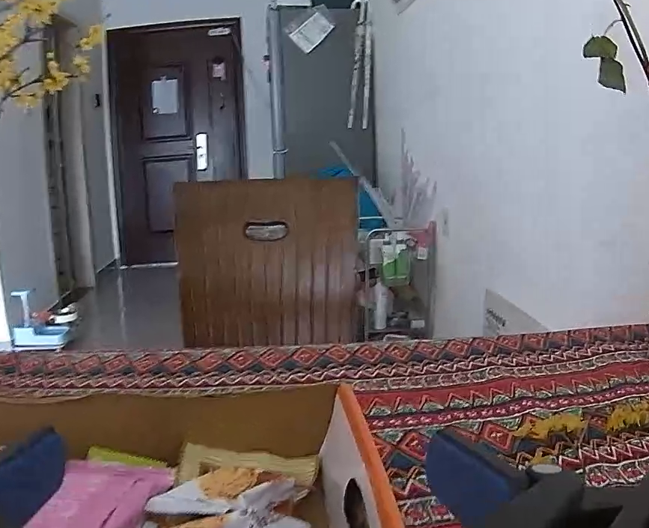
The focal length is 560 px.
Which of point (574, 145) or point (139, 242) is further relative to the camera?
point (139, 242)

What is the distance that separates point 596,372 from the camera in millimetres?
552

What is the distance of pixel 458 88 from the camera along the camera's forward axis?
5.576 feet

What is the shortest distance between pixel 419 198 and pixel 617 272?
133.6cm

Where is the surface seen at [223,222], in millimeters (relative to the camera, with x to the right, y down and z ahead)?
(-212, -89, 1164)

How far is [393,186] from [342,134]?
553mm

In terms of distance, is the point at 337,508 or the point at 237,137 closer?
the point at 337,508

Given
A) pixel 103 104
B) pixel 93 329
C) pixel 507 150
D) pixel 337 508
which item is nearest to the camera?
pixel 337 508

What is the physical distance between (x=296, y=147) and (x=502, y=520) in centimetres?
303.1

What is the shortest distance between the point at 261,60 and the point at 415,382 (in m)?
4.30

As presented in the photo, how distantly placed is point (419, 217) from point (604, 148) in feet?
4.30

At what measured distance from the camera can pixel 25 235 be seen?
281.6 cm

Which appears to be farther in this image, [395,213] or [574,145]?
[395,213]

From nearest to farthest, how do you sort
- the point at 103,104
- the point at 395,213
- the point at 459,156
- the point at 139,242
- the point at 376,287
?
the point at 459,156 < the point at 376,287 < the point at 395,213 < the point at 103,104 < the point at 139,242

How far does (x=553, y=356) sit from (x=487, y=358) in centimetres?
8.4

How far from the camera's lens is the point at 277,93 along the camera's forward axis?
295.1 centimetres

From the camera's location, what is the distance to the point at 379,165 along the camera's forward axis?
3.00 m

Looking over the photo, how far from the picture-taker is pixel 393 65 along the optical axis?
2.51m

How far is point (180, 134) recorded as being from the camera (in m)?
4.60

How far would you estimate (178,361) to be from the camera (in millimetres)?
602

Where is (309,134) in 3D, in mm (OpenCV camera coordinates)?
(-72, -712, 3014)

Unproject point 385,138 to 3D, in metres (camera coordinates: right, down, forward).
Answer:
(0.317, -0.636, 2.792)

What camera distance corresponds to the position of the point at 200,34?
441.4 cm
